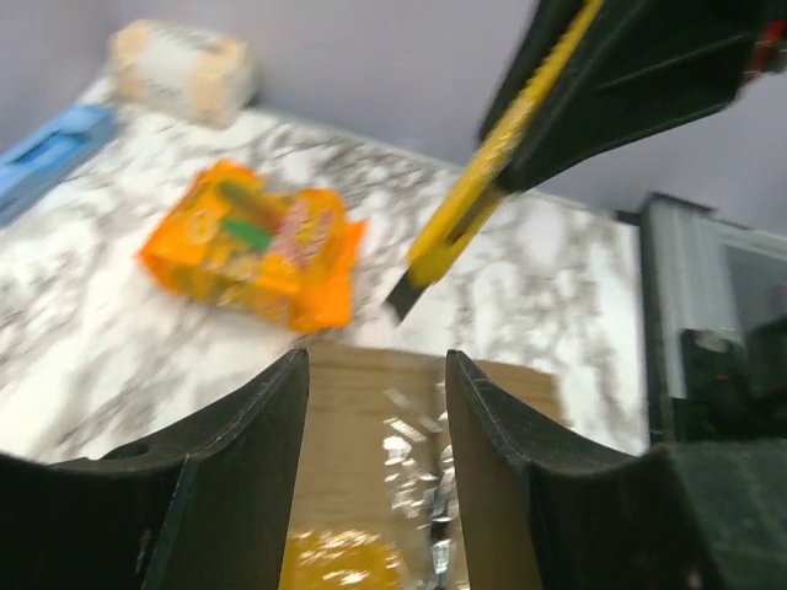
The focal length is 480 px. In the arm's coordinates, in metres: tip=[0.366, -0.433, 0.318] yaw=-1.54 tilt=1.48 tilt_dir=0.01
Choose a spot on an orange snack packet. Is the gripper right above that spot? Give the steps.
Orange snack packet: pixel (252, 246)
Spot straight below the gripper: (347, 462)
Gap right in the image ≈ -0.085 m
Gap up in the image ≈ 0.205 m
Image right, in the arm's axes = (cos(yaw), sin(yaw)) = (cos(-1.54), sin(-1.54)) = (0.031, -1.000)
Image up, in the arm's axes = (-sin(yaw), cos(yaw)) = (1.000, 0.031)
Move = gap right × image right + gap up × image up = -0.085 × (0.031, -1.000) + 0.205 × (1.000, 0.031) = (0.202, 0.091) m
New position = tip + move = (0.366, -0.433) + (0.202, 0.091) = (0.568, -0.342) m
Length of the move = √(0.202² + 0.091²) = 0.222 m
Lined up (within 0.02 m)? 0.222 ≥ 0.02, so no
